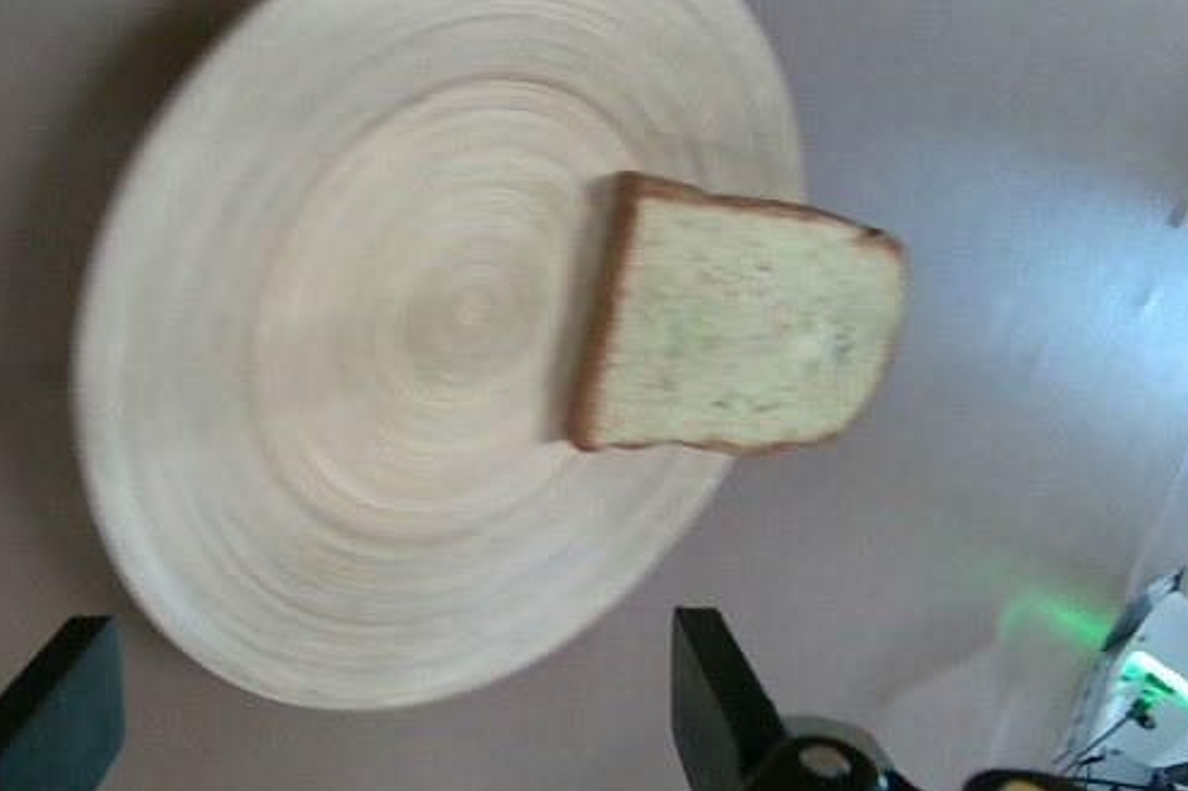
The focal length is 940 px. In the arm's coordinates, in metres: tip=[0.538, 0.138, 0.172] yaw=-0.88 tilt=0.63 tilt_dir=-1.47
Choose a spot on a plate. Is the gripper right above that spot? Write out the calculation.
Plate: pixel (378, 340)
Going straight down, the gripper lands at: (177, 331)
Error right in the image ~ 0.075 m
Error up in the image ~ -0.035 m
Image right, in the arm's axes = (cos(yaw), sin(yaw)) = (cos(-0.88), sin(-0.88)) = (0.637, -0.771)
Image up, in the arm's axes = (-sin(yaw), cos(yaw)) = (0.771, 0.637)
Move = error right * image right + error up * image up = 0.075 * (0.637, -0.771) + (-0.035) * (0.771, 0.637) = (0.021, -0.080) m
Goal = tip + move = (0.538, 0.138) + (0.021, -0.080) = (0.559, 0.058) m
Length of the move = sqrt(0.021**2 + (-0.080)**2) = 0.083 m
Lined up (within 0.02 m)? 0.083 >= 0.02, so no
